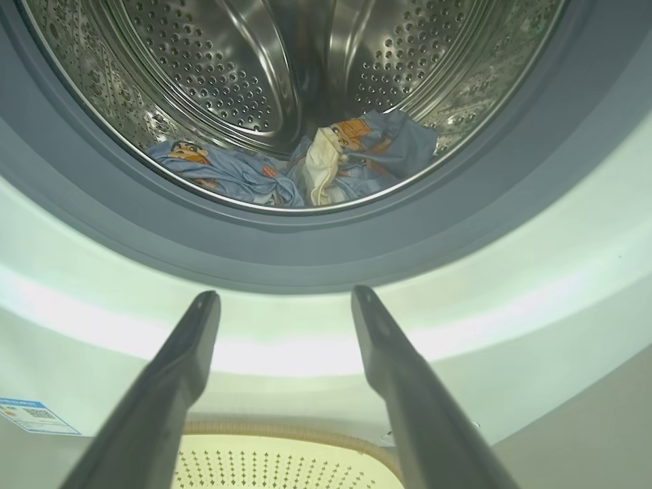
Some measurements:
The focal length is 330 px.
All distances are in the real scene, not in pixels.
distance from the spot at pixel (541, 450) to the spot at pixel (298, 265) is roughly 41.5 centimetres
Looking through the camera, the spot at pixel (526, 312) is about 22.0 centimetres away.
Of the spot at pixel (64, 286) and the spot at pixel (541, 450), the camera is closer to the spot at pixel (64, 286).
Measured from the camera, the spot at pixel (269, 236) is 21.8 centimetres away.
Taking depth into account, the spot at pixel (526, 312) and the spot at pixel (64, 286) are 28.8 centimetres apart.
